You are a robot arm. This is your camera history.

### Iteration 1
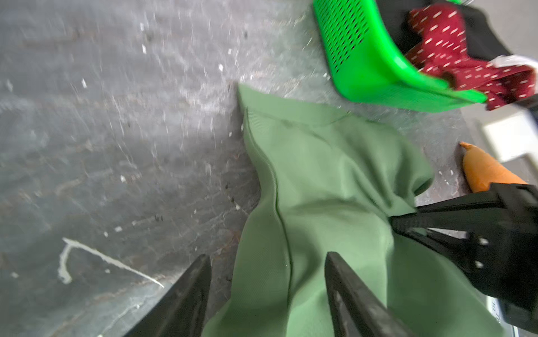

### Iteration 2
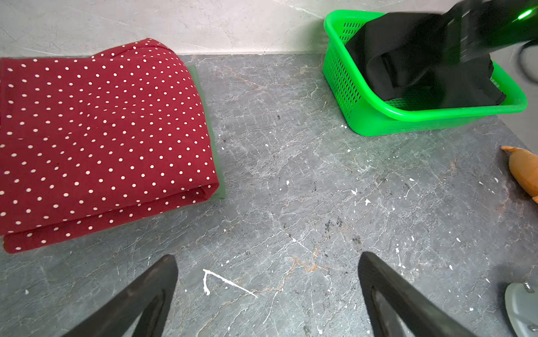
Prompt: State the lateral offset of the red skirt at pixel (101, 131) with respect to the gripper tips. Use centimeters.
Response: left: 18.0

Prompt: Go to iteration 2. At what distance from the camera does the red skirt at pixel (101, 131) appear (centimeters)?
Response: 20.2

